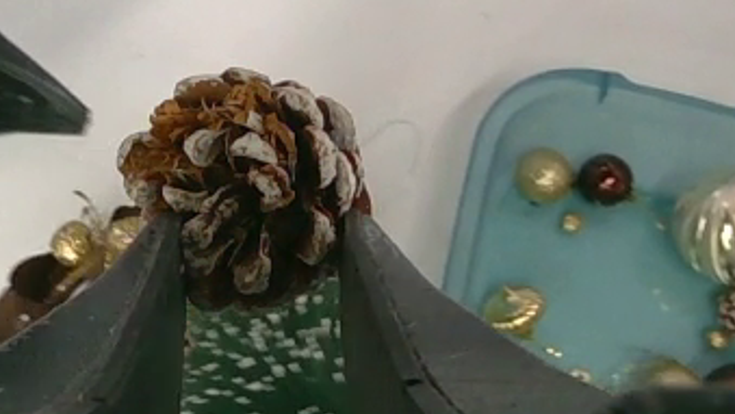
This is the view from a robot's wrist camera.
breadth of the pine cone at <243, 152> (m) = 0.04
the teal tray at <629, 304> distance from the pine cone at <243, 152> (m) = 0.51
